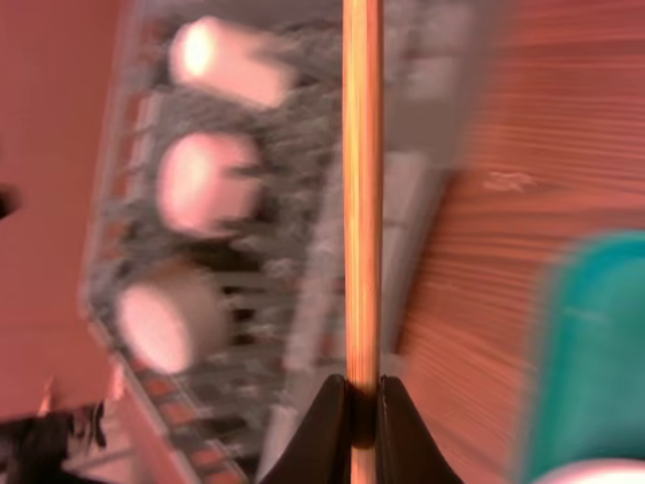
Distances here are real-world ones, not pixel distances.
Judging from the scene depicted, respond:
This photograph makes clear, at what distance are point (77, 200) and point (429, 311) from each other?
23.65 inches

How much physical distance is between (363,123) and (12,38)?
2.358ft

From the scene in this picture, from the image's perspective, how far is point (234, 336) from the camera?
0.454m

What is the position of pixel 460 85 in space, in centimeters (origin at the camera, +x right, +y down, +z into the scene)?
(9.9, -11.3, 30.4)

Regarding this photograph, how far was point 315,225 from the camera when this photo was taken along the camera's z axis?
1.380ft

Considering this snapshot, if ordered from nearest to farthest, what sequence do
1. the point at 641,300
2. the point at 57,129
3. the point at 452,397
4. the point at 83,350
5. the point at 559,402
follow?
the point at 641,300 < the point at 559,402 < the point at 452,397 < the point at 57,129 < the point at 83,350

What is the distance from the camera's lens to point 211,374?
450mm

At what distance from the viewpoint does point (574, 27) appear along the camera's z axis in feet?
0.877

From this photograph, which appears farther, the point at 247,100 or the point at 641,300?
the point at 247,100

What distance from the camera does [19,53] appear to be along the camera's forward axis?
619 mm

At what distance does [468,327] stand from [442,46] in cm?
19.6

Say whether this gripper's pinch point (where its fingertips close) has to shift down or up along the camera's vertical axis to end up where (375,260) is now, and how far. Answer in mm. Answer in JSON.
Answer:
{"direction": "up", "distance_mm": 31}

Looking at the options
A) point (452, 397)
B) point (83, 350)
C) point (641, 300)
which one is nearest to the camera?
point (641, 300)

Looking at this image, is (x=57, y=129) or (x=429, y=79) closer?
(x=429, y=79)

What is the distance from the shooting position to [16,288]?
0.691 metres

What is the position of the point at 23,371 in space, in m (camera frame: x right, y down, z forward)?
(-0.467, 0.204, 0.727)

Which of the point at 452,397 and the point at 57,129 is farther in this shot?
the point at 57,129

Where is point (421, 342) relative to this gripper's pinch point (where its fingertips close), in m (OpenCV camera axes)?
(0.070, 0.045, 0.245)

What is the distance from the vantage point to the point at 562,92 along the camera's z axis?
10.65 inches

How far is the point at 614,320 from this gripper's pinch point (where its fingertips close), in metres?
0.216

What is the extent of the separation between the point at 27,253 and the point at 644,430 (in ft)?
2.537

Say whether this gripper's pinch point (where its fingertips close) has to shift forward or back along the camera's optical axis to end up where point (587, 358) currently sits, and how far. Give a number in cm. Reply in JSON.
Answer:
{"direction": "forward", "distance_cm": 15.3}

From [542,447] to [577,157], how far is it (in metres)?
0.184

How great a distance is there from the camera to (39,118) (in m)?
0.650

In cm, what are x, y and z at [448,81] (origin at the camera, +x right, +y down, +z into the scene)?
(8.8, -11.1, 29.4)

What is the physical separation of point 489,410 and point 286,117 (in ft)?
1.113

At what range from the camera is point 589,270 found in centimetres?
24.8
